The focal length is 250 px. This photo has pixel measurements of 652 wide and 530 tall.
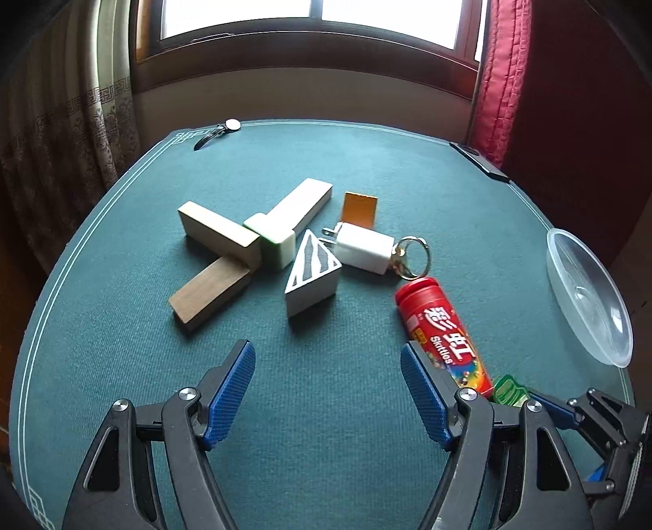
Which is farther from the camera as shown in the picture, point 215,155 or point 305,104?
point 305,104

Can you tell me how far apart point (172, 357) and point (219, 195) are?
18.5 cm

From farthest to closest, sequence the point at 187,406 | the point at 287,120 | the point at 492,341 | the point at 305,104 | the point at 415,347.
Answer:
the point at 305,104 > the point at 287,120 > the point at 492,341 > the point at 415,347 > the point at 187,406

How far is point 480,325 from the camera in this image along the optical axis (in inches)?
6.83

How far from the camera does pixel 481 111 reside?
47.3 centimetres

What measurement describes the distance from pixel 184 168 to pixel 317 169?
198mm

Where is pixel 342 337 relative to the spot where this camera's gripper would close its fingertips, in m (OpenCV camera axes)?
(0.010, 0.005, 0.029)

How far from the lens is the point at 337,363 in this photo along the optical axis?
0.486 feet

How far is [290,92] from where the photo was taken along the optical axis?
540mm

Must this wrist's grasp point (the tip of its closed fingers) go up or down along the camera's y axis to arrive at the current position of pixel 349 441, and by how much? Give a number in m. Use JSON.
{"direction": "down", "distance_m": 0.057}

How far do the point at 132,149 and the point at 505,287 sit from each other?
3.108 ft

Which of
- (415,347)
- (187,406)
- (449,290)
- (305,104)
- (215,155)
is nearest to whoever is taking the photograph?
(187,406)

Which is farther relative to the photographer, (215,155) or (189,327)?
(215,155)

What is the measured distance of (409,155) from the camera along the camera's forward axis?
0.377m

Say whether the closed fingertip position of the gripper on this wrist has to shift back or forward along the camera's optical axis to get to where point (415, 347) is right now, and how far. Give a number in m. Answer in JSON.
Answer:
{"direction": "back", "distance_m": 0.026}

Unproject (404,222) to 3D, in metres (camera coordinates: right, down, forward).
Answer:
(0.080, -0.056, 0.246)

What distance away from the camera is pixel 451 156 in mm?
426

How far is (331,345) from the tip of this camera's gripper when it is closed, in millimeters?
27

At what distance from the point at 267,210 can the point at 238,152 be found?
0.567 feet

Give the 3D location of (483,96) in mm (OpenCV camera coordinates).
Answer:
(421, -483, 443)

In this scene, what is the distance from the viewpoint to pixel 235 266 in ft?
0.561

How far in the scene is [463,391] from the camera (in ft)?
0.236

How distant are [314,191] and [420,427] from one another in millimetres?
219

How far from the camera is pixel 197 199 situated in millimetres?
248

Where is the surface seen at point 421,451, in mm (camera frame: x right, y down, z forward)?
(56, 103, 114)

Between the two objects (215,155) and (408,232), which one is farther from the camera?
(215,155)

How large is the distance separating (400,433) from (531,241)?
12.80 inches
